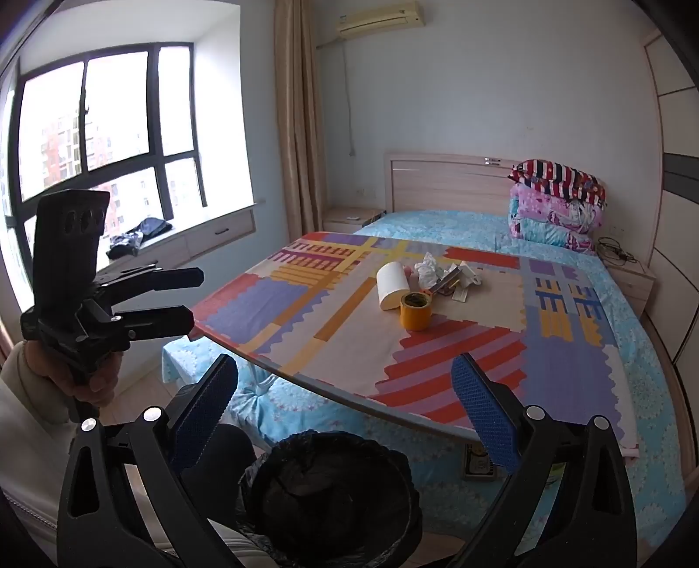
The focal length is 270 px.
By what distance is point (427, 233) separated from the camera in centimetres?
153.9

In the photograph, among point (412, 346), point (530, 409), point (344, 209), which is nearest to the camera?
point (530, 409)

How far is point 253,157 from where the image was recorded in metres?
1.679

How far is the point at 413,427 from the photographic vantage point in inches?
9.95

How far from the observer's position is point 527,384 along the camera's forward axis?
0.261m

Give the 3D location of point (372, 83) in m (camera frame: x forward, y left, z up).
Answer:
(1.795, -0.201, 1.706)

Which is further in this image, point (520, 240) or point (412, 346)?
point (520, 240)

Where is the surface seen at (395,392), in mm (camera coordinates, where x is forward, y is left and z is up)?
(292, -54, -124)

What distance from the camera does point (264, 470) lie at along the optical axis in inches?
12.15

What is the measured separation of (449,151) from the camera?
177.8 centimetres

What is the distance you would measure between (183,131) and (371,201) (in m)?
1.845

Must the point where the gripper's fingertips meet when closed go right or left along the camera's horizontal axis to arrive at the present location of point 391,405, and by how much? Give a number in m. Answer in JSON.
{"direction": "right", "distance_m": 0.046}

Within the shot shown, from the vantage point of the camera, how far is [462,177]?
181.1 centimetres

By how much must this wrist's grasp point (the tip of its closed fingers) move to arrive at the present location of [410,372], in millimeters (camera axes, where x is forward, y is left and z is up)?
(186, -76, -72)

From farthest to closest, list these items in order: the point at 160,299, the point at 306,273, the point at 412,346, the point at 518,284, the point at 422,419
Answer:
1. the point at 160,299
2. the point at 306,273
3. the point at 518,284
4. the point at 412,346
5. the point at 422,419

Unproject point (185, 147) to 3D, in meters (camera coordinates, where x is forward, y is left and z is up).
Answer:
(1.785, 1.421, 1.203)

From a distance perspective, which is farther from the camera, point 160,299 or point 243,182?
point 243,182

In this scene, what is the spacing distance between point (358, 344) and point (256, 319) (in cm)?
19.2

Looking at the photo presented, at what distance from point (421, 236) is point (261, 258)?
3.835 feet

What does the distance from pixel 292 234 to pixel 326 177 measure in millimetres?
748

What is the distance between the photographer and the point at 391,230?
64.28 inches

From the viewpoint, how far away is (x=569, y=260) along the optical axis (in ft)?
3.618

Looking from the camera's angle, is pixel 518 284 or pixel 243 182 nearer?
pixel 518 284

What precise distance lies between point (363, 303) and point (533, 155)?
74.84 inches

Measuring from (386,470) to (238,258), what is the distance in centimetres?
174.1

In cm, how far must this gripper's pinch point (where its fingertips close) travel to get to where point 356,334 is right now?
26.4

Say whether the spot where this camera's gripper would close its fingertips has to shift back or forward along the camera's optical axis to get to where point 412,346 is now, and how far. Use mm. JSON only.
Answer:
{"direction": "forward", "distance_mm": 228}
